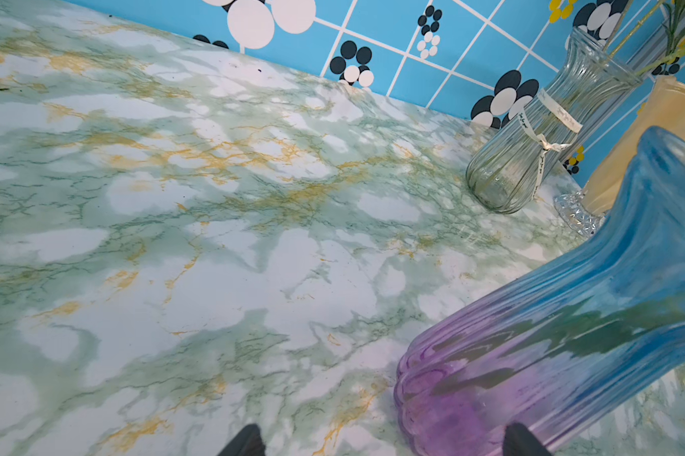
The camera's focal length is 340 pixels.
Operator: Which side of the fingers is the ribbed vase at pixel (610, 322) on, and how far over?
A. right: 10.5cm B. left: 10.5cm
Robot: A.
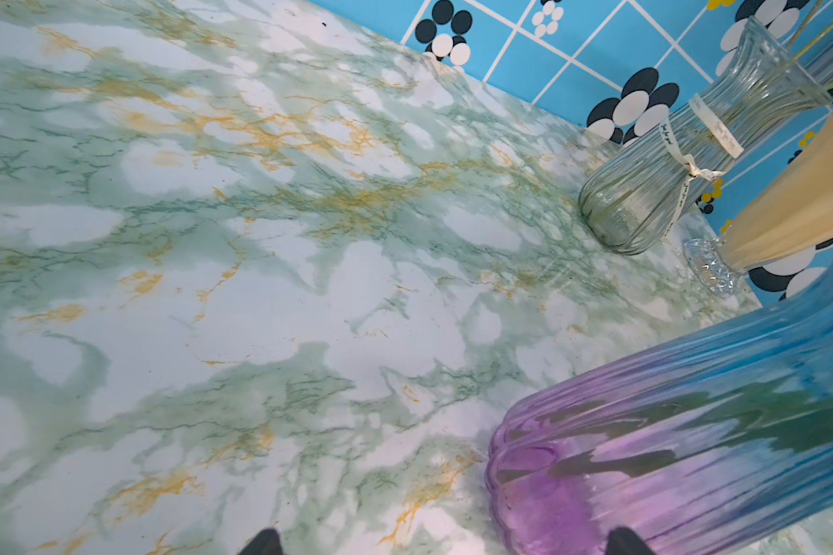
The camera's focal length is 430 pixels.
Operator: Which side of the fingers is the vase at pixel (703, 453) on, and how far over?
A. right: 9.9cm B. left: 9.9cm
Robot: A.
